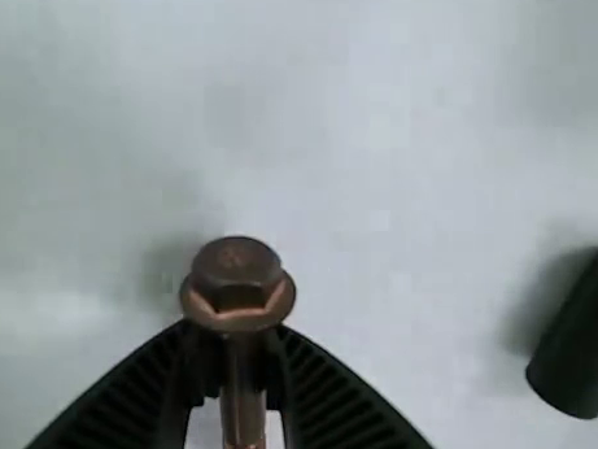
**Question:** how far away is the surface at (x=217, y=30) from the camera in this shot
A) 16.8cm B) 10.3cm C) 27.3cm D) 44.4cm
**Answer:** B

**Question:** Give me the range from the camera to the surface at (x=196, y=195).
A) 19.8cm B) 33.7cm C) 57.4cm D) 11.6cm
**Answer:** D

**Question:** depth from camera for the surface at (x=324, y=127)
A) 5.7cm B) 11.2cm C) 2.9cm
**Answer:** B

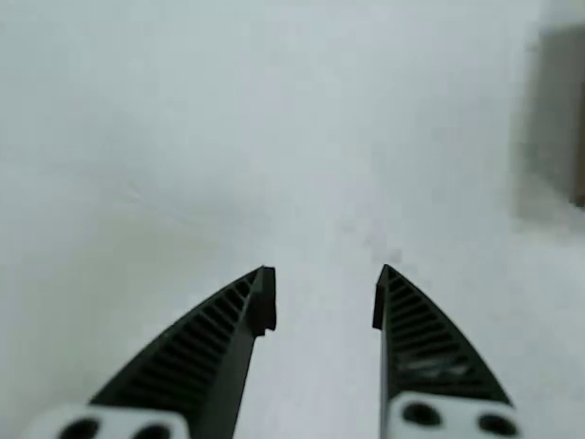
**Question:** how far away is the surface at (x=450, y=9) from the camera in this shot
A) 139.9cm B) 31.9cm C) 66.8cm
**Answer:** B

**Question:** Give me the range from the camera to the surface at (x=209, y=119).
A) 20.9cm B) 30.2cm
**Answer:** B

**Question:** depth from camera for the surface at (x=155, y=99)
A) 31.4cm B) 14.9cm C) 66.4cm D) 140.2cm
**Answer:** A

